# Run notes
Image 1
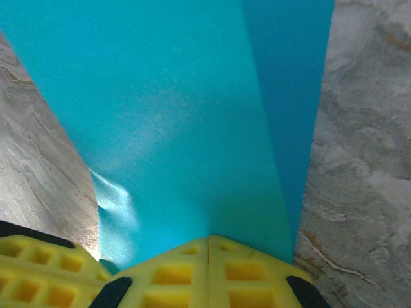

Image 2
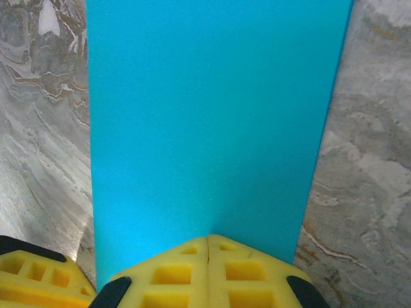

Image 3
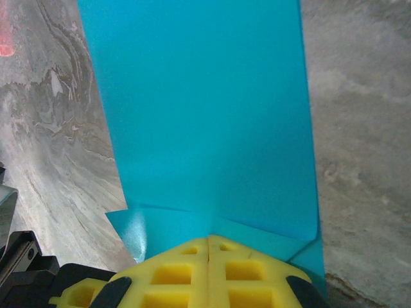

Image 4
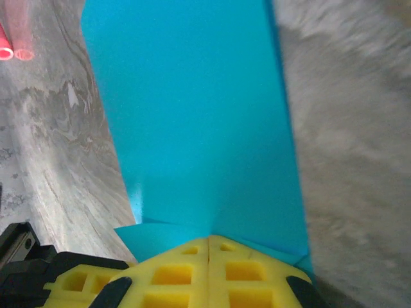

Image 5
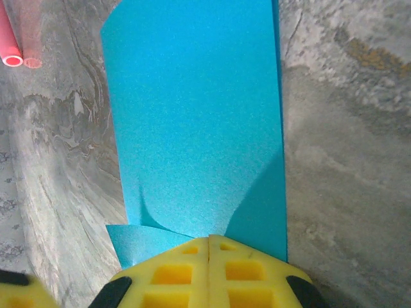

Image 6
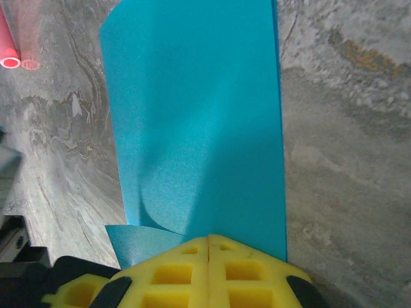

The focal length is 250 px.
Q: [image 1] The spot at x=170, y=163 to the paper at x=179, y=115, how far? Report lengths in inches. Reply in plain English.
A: Somewhere around 0.8 inches.
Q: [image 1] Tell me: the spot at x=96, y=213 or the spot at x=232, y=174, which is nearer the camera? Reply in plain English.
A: The spot at x=232, y=174 sits closer.
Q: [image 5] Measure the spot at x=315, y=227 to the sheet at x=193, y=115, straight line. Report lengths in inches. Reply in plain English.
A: Estimated: 2.2 inches.
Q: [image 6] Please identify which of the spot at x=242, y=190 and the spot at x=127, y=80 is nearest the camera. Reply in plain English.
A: That would be the spot at x=242, y=190.
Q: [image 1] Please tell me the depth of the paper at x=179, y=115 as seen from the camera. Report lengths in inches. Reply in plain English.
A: 3.4 inches from the camera.
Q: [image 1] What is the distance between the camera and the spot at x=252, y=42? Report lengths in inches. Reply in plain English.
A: About 2.7 inches from the camera.
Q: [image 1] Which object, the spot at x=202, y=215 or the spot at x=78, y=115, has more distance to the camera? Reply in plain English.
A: Probably the spot at x=78, y=115.
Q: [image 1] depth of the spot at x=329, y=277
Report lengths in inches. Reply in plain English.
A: The depth is 2.9 inches.
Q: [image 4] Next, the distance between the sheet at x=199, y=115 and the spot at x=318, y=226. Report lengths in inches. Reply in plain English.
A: Approximately 1.9 inches.
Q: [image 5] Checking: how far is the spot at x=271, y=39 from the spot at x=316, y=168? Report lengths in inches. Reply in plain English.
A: About 1.5 inches.
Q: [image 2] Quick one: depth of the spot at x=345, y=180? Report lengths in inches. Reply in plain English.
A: The depth is 2.7 inches.
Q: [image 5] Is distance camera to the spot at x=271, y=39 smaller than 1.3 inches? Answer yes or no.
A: No.
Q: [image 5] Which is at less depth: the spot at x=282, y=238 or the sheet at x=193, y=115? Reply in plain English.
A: The spot at x=282, y=238.
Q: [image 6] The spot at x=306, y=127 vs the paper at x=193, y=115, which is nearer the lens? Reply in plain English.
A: The spot at x=306, y=127.
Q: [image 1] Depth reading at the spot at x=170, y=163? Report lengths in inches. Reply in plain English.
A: That's 3.7 inches.
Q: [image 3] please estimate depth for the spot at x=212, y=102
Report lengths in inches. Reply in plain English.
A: About 3.1 inches.
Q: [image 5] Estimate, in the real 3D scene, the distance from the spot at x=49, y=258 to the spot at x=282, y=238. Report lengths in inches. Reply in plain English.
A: Around 17.2 inches.
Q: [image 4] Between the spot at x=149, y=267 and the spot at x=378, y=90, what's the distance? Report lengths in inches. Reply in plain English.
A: ~2.7 inches
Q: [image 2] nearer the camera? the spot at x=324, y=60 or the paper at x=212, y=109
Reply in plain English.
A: The spot at x=324, y=60 is closer to the camera.
